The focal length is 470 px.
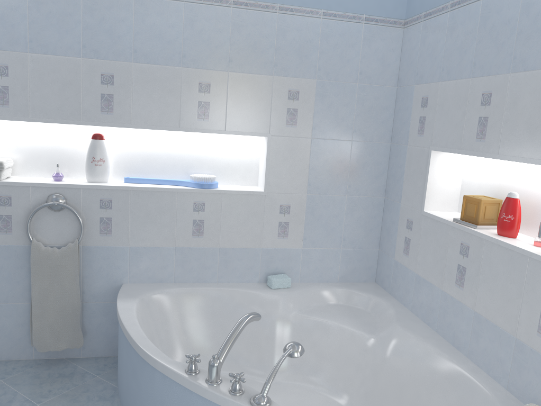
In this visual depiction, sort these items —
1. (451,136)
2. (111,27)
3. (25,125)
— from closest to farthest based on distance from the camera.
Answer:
(451,136)
(111,27)
(25,125)

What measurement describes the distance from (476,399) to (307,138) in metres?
1.57

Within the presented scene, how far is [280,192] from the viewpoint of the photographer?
2.77 m

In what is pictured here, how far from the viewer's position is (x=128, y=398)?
84.7 inches

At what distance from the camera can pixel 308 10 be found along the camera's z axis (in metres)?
2.61

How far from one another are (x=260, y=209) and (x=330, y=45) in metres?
1.02

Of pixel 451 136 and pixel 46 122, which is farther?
pixel 46 122

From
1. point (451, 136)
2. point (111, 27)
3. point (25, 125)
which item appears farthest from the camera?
point (25, 125)

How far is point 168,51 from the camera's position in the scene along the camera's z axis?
2499 mm

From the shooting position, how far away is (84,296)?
2642 millimetres

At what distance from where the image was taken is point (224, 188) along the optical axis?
8.99 ft

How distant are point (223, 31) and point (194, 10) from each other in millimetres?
186

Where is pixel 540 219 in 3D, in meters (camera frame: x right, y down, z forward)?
(1.11, 0.07, 1.94)

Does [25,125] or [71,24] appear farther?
[25,125]

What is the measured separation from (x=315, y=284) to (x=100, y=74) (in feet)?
5.59

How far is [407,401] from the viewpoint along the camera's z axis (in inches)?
84.2

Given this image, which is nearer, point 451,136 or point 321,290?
point 451,136

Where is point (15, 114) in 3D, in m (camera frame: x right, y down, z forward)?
(-1.30, -0.46, 2.40)

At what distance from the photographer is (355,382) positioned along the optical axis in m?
2.39

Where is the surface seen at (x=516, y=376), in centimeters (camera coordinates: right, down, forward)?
(93, 66, 178)

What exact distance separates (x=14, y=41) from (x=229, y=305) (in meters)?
1.78

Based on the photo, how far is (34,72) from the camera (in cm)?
239

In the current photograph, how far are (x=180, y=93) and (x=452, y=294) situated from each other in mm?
1722
